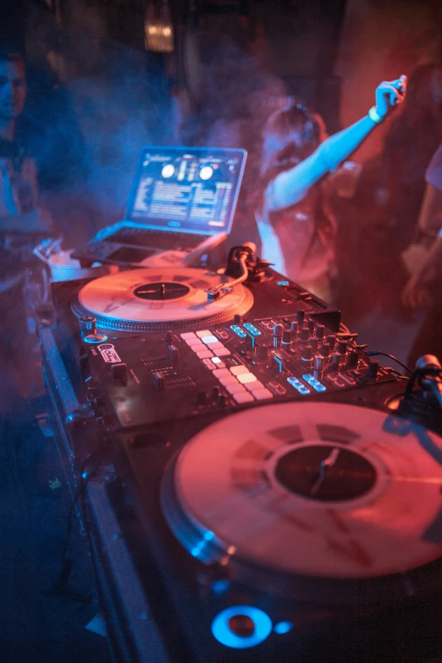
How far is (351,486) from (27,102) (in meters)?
2.28

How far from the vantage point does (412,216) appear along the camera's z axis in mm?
2197

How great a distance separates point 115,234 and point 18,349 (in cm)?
97

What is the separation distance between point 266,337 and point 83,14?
1860 mm

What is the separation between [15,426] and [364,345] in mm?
1641

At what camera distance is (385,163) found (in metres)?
2.16

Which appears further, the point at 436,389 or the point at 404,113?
the point at 404,113

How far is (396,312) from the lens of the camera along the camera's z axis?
2.34 metres

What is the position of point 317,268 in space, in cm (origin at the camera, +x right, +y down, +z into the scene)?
(47, -31, 244)

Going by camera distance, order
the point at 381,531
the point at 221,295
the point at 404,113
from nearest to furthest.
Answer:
the point at 381,531 → the point at 221,295 → the point at 404,113

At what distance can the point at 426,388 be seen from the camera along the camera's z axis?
83cm

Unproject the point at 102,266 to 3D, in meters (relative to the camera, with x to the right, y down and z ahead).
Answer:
(-0.43, -0.24, 1.81)

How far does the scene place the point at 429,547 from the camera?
0.58 meters

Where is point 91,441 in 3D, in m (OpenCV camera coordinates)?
(-0.26, 0.22, 1.01)

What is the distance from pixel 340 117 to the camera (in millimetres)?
2215

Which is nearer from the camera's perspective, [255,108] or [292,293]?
[292,293]

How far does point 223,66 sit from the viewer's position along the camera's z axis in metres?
2.29

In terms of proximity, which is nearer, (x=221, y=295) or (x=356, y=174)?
(x=221, y=295)

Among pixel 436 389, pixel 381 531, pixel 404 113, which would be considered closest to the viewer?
pixel 381 531

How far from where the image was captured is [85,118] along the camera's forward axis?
2348 millimetres

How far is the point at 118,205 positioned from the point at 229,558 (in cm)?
226

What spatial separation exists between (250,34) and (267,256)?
99 cm

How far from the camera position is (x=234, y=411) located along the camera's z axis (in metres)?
0.86
